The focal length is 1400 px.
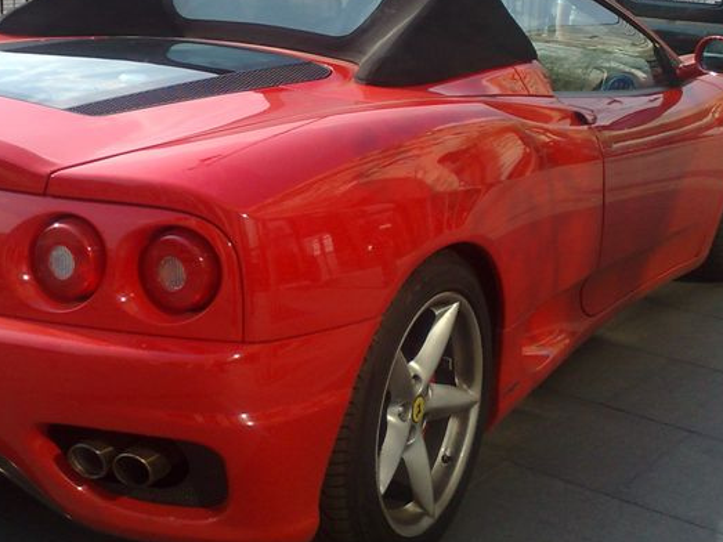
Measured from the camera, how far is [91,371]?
2607 millimetres

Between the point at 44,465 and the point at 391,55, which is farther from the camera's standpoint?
the point at 391,55

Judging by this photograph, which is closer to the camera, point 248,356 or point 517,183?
point 248,356

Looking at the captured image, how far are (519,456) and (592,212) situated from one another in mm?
721

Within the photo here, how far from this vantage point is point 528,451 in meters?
4.10

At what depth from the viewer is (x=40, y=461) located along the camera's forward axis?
2705 millimetres

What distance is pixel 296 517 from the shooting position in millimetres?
2807

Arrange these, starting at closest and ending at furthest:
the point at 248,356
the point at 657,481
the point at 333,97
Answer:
1. the point at 248,356
2. the point at 333,97
3. the point at 657,481

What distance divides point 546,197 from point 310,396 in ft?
3.89

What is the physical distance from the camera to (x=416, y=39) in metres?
3.58

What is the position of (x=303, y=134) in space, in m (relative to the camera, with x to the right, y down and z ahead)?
(-0.12, -0.28, 2.90)

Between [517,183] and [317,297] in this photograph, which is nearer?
[317,297]

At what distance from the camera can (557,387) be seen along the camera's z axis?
465cm

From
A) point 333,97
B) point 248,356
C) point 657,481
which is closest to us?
point 248,356

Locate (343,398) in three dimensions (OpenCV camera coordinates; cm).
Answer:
(-4, 25, 282)

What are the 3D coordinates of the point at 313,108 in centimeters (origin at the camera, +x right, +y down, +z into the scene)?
(-11, -36, 314)

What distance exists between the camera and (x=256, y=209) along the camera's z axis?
2.63 meters

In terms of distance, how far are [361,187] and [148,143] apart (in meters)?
0.44

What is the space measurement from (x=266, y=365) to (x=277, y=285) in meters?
0.15

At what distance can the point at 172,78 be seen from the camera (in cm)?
336

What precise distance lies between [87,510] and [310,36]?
1595 millimetres

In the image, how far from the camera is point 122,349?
8.55ft

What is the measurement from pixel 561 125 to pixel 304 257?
4.52 feet
